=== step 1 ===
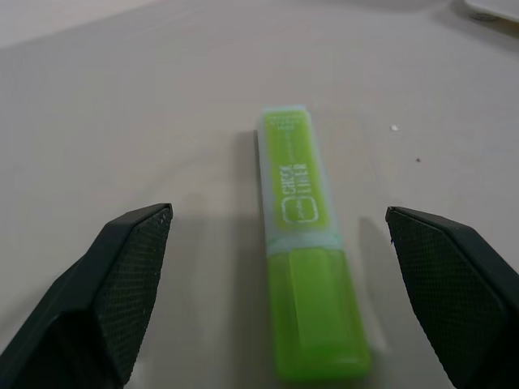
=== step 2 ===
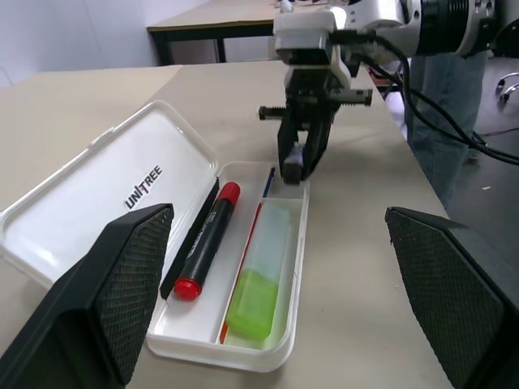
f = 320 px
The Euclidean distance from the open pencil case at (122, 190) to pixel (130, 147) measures 4.3 centimetres.
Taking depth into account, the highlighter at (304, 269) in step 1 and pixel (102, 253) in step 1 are 5.3 centimetres apart.
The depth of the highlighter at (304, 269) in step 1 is 9.1 centimetres.
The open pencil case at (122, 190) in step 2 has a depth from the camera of 21.8 centimetres.
